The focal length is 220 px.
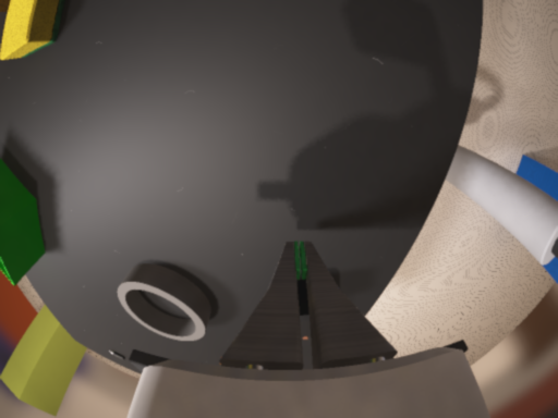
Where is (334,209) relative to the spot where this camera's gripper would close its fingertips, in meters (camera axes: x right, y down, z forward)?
(0.023, -0.022, 0.005)

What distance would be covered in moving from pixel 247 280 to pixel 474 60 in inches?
9.27

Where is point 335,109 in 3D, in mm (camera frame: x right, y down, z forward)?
(30, -53, 109)

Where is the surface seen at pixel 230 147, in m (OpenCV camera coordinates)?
(-0.028, -0.035, 0.122)

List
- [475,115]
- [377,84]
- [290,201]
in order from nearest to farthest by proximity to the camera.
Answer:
[377,84], [290,201], [475,115]

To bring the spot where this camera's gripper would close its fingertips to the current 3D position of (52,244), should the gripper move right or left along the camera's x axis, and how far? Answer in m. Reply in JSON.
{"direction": "left", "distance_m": 0.303}

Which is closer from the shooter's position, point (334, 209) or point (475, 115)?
point (334, 209)

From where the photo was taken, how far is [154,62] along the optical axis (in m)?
0.096

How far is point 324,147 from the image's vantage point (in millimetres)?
119

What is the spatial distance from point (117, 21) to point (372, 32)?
156mm

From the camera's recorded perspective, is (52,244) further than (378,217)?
Yes

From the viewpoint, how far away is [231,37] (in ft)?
0.298

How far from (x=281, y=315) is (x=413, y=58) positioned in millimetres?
146

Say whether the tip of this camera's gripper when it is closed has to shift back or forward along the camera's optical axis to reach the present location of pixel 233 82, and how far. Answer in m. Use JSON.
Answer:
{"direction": "back", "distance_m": 0.030}

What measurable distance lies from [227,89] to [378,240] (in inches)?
5.47

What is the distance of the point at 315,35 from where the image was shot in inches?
3.52

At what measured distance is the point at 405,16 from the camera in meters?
0.077

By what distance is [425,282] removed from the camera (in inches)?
42.17

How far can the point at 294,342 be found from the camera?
0.064 metres

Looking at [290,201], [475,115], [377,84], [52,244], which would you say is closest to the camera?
[377,84]

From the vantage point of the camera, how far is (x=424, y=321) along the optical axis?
1.296 metres

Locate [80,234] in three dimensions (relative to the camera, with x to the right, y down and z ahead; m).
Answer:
(-0.204, 0.026, 0.163)

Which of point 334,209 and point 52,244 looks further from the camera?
point 52,244

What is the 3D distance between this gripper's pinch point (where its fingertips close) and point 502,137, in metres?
1.222

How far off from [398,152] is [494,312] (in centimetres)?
278.8

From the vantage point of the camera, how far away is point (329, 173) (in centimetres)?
12.7

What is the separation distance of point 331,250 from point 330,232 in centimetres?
1.6
